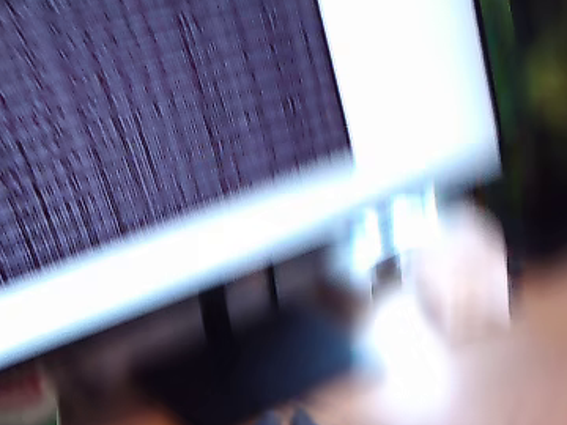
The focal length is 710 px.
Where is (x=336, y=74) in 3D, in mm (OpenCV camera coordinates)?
(41, -108, 578)

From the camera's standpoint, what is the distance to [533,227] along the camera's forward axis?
0.737 metres

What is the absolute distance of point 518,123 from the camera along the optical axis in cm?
74.5

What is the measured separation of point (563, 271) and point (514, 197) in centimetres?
12.8

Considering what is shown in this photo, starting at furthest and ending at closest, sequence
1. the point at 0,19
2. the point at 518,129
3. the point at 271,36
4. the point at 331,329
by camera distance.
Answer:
the point at 518,129 → the point at 331,329 → the point at 271,36 → the point at 0,19

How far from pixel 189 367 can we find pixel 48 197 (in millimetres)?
227

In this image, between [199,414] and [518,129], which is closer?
[199,414]

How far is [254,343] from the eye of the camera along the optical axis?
25.83 inches

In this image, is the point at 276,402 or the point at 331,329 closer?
the point at 276,402

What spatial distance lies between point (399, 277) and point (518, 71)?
0.232 m

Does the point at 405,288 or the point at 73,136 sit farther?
the point at 405,288

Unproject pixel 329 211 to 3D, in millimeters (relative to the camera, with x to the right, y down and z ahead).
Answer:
(38, 0, 586)

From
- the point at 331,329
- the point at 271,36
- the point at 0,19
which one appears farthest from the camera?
the point at 331,329

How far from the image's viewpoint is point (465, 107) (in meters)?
0.642

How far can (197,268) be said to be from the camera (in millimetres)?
539

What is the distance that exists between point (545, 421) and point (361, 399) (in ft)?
0.445

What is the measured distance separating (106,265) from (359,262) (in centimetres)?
27.9

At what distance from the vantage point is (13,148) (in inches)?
18.66

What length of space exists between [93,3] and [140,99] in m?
0.068

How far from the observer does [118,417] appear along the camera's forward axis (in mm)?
595

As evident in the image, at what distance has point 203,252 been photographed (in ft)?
1.772

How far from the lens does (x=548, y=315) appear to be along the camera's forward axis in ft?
1.991

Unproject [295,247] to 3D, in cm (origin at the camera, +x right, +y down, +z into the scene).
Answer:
(1.0, 2.9, 57.6)
